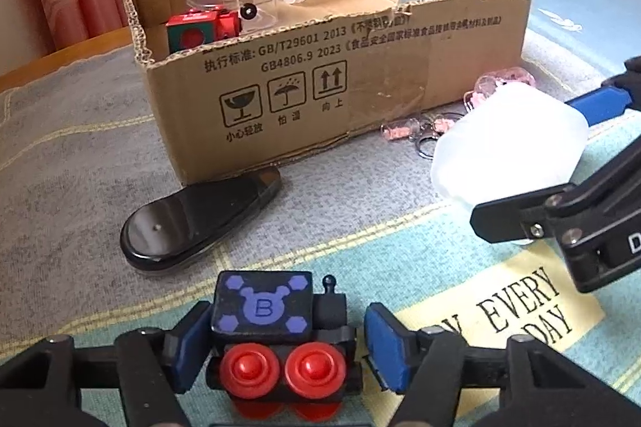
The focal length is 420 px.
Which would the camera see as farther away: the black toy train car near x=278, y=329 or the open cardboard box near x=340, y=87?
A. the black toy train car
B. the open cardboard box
B
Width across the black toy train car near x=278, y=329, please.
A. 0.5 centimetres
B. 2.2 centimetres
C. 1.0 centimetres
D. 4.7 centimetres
D
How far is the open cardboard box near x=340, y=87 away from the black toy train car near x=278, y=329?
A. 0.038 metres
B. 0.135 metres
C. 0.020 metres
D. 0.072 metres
B
